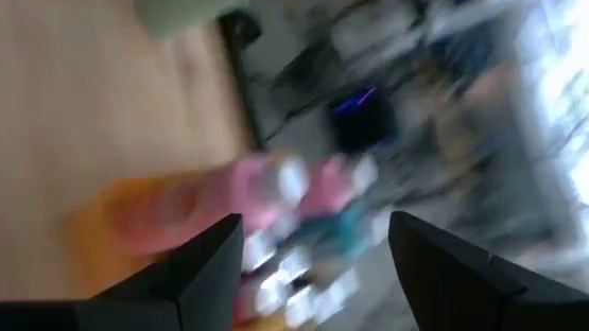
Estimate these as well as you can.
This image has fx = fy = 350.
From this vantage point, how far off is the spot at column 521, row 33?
115.3in
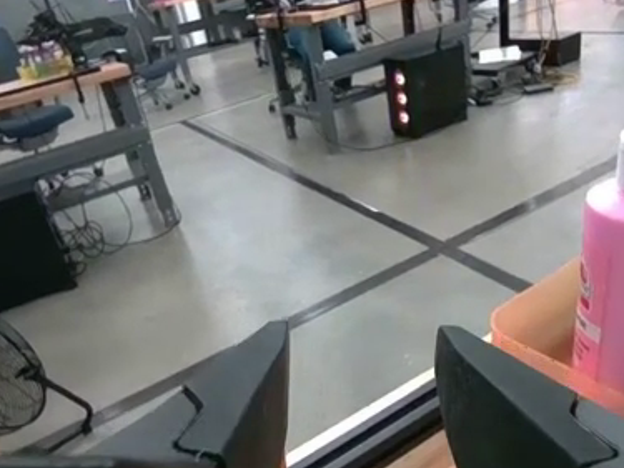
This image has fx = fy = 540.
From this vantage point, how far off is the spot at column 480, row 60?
141.8in
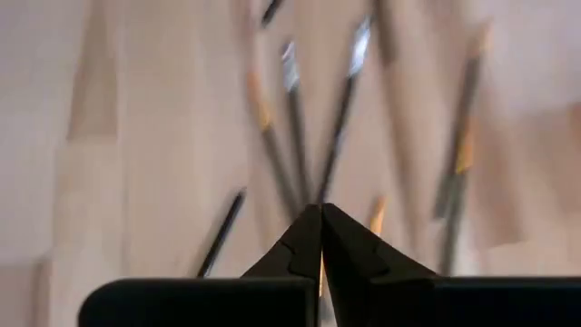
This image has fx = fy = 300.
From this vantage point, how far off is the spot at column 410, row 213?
7.7in
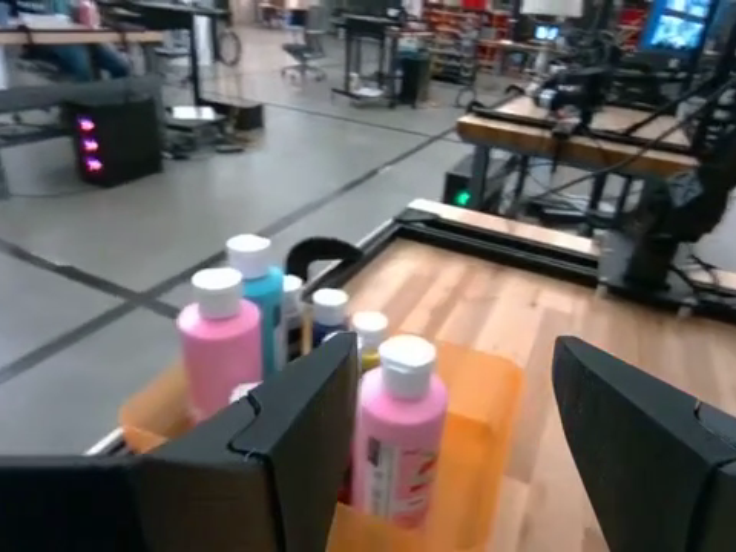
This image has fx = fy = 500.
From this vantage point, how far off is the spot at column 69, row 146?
142.2in
